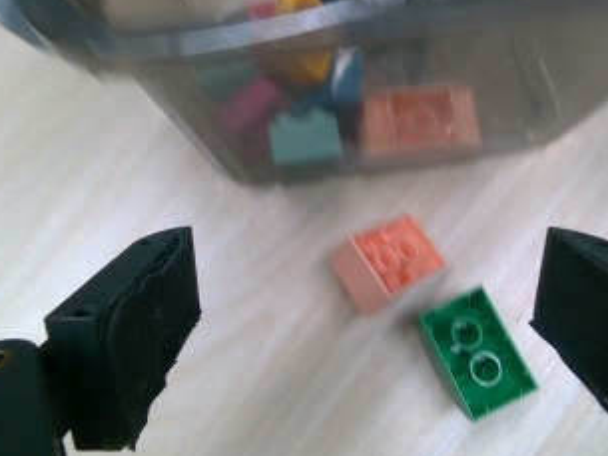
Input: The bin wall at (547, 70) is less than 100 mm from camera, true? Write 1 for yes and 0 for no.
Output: 0
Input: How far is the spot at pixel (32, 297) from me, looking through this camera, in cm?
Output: 22.5 cm.
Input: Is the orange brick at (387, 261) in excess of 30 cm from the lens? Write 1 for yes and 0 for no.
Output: 0
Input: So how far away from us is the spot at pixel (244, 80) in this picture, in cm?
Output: 13.0 cm.
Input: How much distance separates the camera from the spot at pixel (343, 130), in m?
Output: 0.172 m.
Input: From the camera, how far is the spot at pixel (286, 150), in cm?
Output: 18.8 cm.
